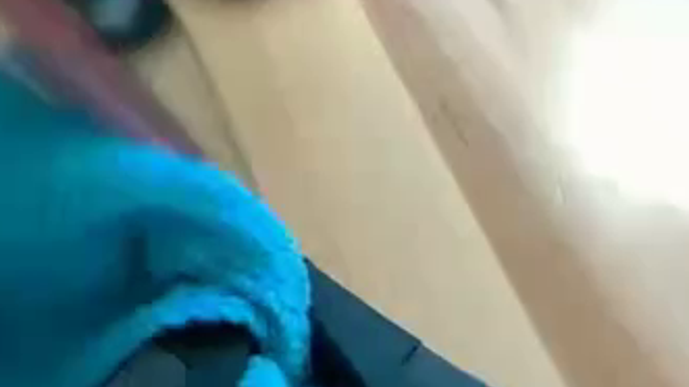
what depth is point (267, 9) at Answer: About 10.7 inches
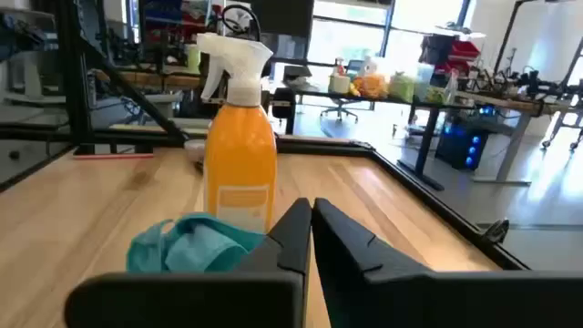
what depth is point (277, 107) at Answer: About 23.4 inches
